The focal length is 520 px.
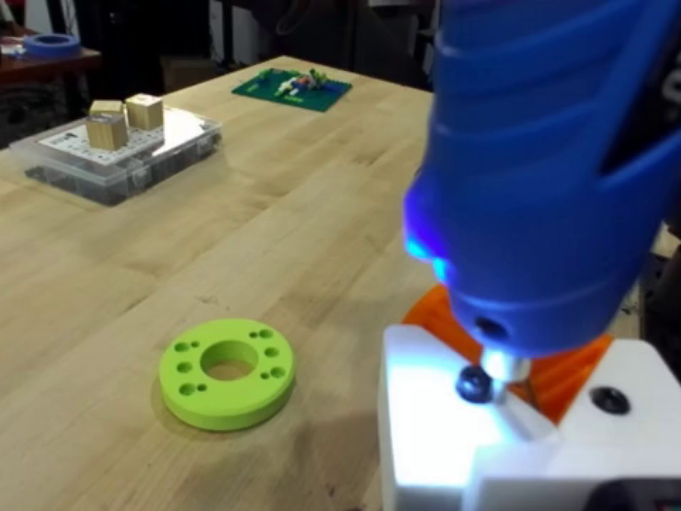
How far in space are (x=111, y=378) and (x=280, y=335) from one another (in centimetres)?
11.7

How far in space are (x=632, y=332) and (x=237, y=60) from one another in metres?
2.27

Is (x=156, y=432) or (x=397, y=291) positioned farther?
(x=397, y=291)

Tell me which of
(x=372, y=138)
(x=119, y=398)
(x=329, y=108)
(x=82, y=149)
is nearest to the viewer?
(x=119, y=398)

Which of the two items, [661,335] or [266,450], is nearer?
[266,450]

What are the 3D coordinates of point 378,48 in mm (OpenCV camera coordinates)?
(121, -655, 1643)

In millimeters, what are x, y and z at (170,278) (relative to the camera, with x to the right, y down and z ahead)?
(-146, 20, 453)

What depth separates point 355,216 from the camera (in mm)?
571

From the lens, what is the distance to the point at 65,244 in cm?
47.9

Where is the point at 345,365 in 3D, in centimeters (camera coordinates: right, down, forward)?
(0.4, 8.3, 38.7)

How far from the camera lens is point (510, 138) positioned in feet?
0.25

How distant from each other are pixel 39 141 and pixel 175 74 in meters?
1.68

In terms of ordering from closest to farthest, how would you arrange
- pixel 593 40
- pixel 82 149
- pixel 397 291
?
1. pixel 593 40
2. pixel 397 291
3. pixel 82 149

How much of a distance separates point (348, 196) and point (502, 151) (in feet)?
1.75

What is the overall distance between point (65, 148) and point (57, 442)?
1.135 ft

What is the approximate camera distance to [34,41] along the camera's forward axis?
50.72 inches

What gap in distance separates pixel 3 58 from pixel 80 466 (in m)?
1.27

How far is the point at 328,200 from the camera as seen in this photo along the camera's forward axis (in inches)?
23.36

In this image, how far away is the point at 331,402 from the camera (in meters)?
0.36

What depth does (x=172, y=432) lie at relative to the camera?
32.9 centimetres

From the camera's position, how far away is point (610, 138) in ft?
0.23

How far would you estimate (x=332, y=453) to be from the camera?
32.5 centimetres

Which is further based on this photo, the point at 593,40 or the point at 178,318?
the point at 178,318
